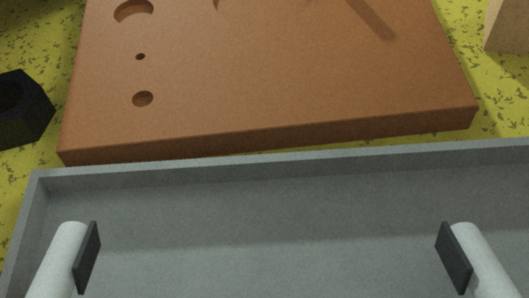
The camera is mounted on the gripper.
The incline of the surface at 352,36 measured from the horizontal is 0 degrees.
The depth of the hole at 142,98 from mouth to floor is 0.004 m.
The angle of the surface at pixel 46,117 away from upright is 0 degrees.
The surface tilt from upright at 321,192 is 90 degrees.
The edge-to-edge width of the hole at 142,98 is 0.010 m.
